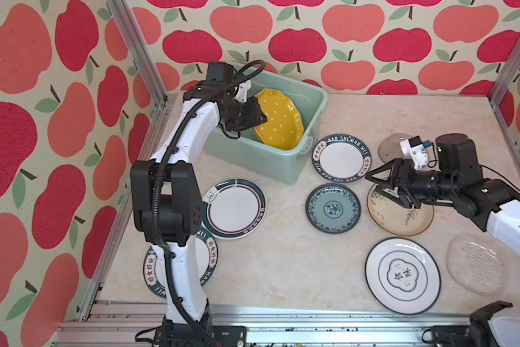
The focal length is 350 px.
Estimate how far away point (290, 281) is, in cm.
84.5
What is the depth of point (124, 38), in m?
1.05
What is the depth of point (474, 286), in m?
0.83
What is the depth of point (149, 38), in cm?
108.7
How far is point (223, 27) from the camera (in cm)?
107.0
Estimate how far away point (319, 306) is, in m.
0.81
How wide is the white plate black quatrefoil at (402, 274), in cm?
18.2
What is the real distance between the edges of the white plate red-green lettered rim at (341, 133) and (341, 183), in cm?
17.3
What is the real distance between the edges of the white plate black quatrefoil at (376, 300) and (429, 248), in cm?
18.2
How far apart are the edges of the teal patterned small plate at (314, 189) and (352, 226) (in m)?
0.14
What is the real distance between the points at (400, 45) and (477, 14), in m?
0.23
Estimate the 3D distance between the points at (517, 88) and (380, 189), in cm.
69.5
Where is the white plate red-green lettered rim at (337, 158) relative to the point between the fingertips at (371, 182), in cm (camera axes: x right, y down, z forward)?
-5.2, -3.0, 29.9
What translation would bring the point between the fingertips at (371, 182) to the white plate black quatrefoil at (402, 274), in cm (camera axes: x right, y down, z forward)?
8.8, 23.2, 7.1
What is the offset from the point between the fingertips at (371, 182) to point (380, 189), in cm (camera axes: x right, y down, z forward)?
2.2, 1.6, 1.1
